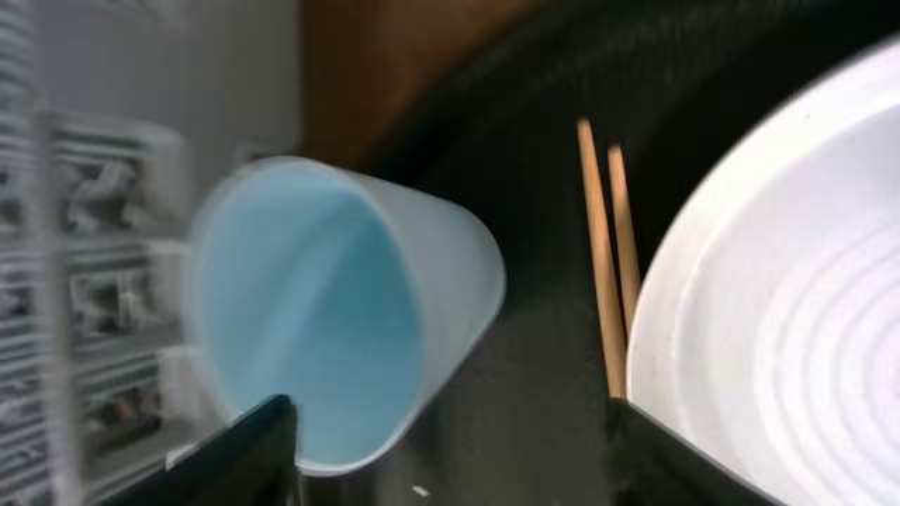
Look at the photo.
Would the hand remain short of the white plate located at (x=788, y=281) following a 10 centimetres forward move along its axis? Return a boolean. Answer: False
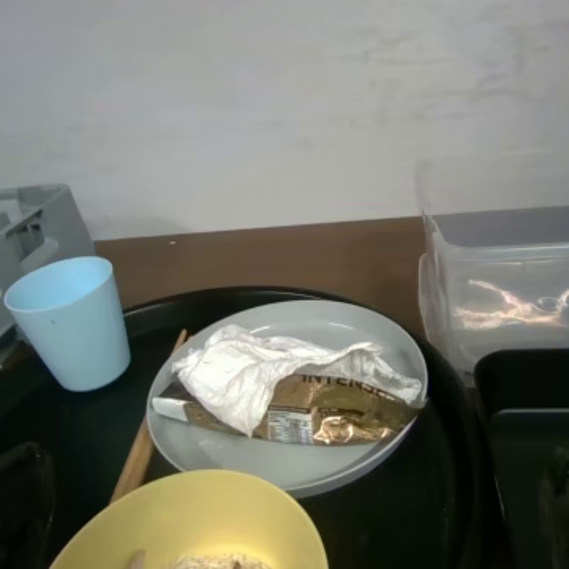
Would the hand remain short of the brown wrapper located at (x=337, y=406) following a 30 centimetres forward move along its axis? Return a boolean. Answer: False
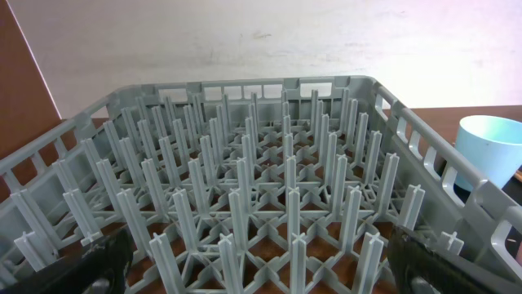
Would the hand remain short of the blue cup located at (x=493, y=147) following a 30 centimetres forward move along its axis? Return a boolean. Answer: False
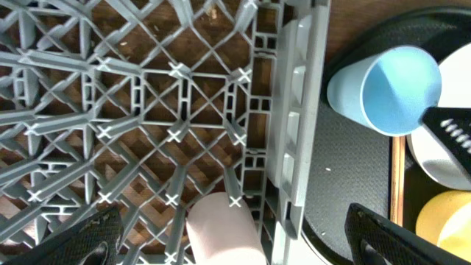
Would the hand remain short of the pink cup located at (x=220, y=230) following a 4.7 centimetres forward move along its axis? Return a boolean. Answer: True
